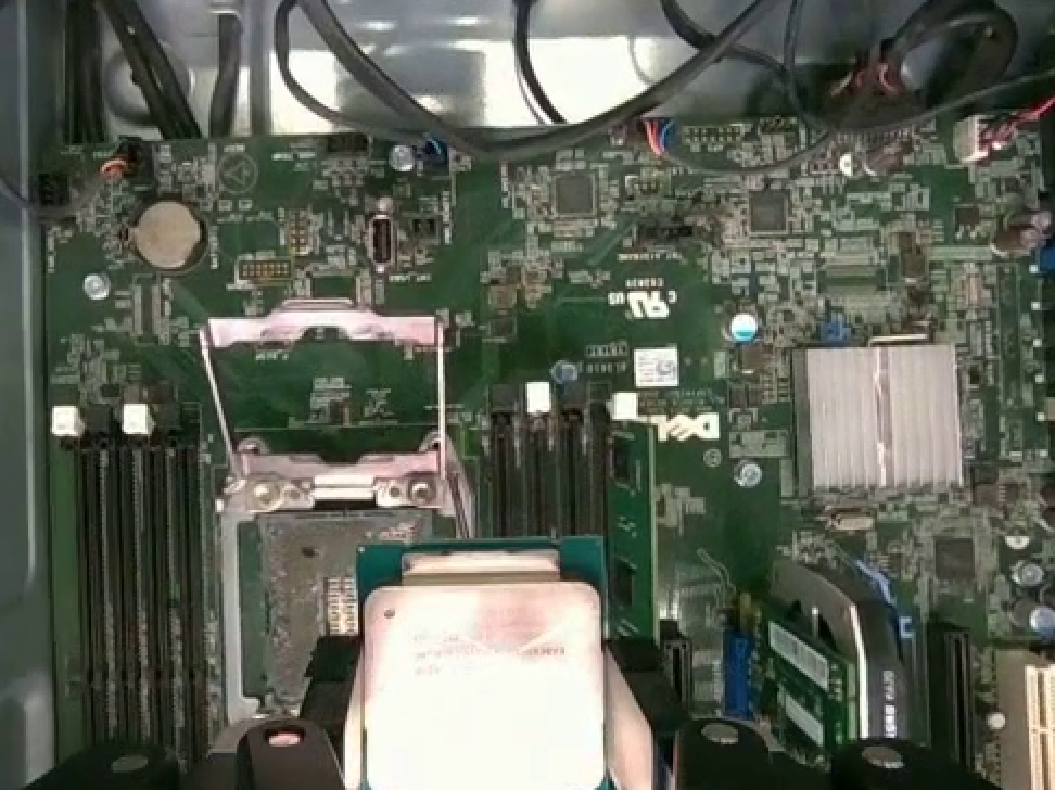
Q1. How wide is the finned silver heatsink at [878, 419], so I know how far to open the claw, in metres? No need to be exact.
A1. 0.05m

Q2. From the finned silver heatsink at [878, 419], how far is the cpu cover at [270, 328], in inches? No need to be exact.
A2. 7in

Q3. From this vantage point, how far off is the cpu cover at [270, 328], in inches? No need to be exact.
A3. 10in

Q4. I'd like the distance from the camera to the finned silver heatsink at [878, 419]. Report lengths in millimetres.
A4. 247mm

